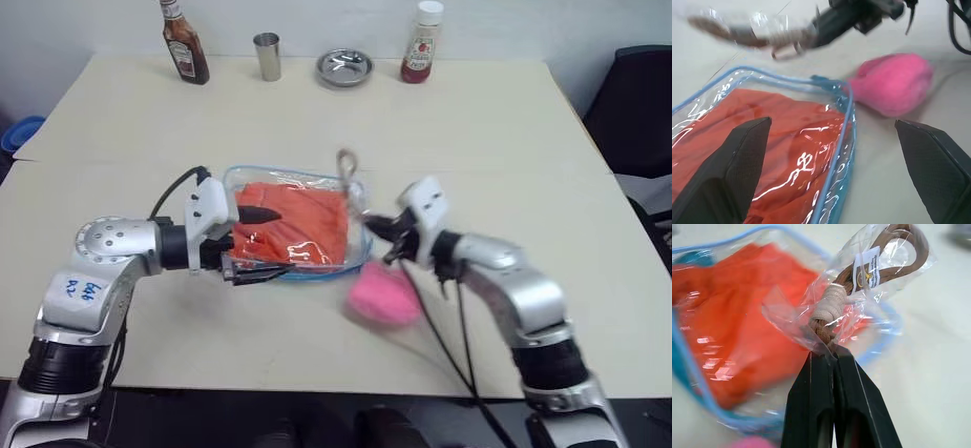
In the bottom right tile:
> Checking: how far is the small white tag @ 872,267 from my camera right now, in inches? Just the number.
4.1
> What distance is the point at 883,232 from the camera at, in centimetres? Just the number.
10.4
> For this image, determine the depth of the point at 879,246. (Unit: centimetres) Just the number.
10.2
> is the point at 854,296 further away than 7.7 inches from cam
no
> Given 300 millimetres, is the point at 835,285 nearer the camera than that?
yes
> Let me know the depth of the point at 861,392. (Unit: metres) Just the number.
0.061
